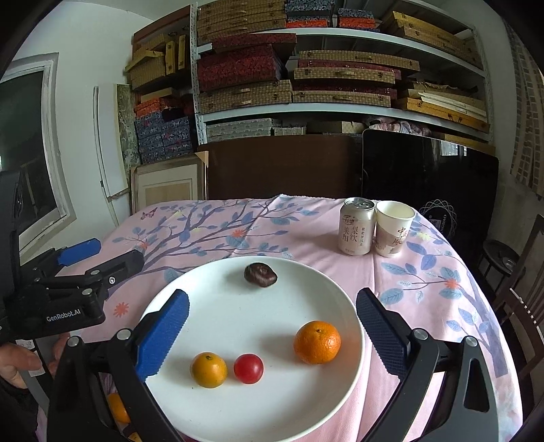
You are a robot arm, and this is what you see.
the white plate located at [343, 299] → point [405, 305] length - 10.1 centimetres.
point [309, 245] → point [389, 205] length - 16.9 centimetres.
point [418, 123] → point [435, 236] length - 101.1 centimetres.
